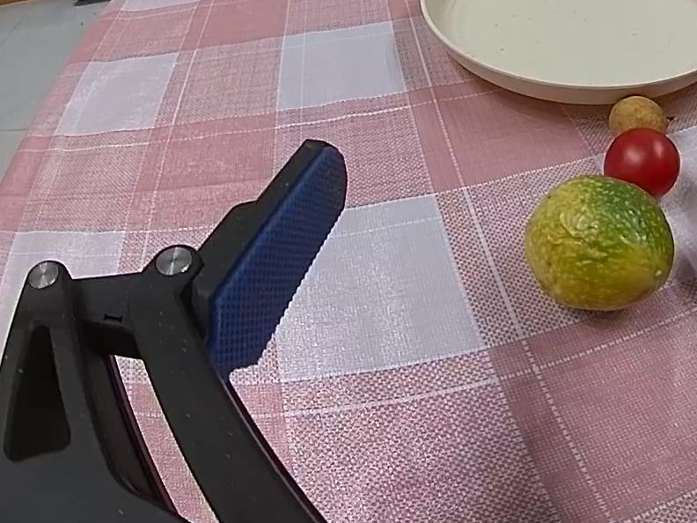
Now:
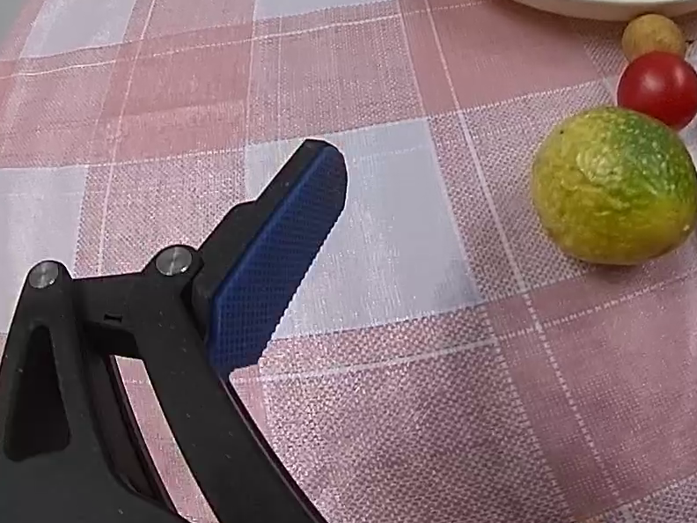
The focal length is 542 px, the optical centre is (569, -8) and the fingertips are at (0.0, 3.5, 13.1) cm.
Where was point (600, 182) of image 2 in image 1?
[580, 235]
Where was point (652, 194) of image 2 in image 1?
[625, 244]
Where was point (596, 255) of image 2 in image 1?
[581, 301]
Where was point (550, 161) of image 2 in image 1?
[539, 221]
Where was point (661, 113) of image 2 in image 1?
[643, 181]
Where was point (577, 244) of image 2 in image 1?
[564, 291]
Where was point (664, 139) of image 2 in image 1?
[637, 199]
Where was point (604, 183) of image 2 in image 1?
[583, 236]
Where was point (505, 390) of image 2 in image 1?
[505, 422]
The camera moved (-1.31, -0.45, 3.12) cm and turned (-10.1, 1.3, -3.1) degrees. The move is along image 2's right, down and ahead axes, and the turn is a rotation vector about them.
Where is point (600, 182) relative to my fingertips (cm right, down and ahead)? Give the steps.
Match in image 1: (580, 235)
Lens distortion: too large to triangulate
Estimated depth: about 15.6 cm
Right of the camera: about 0.9 cm
Down from the camera: about 5.7 cm
Offset = (right, down, depth) - fingertips = (0.9, 5.7, 15.6) - (0.0, 3.5, 13.1) = (0.9, 2.2, 2.5) cm
Would closing now pinch that exact spot? no
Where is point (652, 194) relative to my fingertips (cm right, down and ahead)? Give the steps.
Match in image 1: (625, 244)
Lens distortion: too large to triangulate
Estimated depth: about 15.4 cm
Right of the camera: about 2.5 cm
Down from the camera: about 6.1 cm
Offset = (right, down, depth) - fingertips = (2.5, 6.1, 15.4) - (0.0, 3.5, 13.1) = (2.5, 2.6, 2.3) cm
Would closing now pinch that exact spot? no
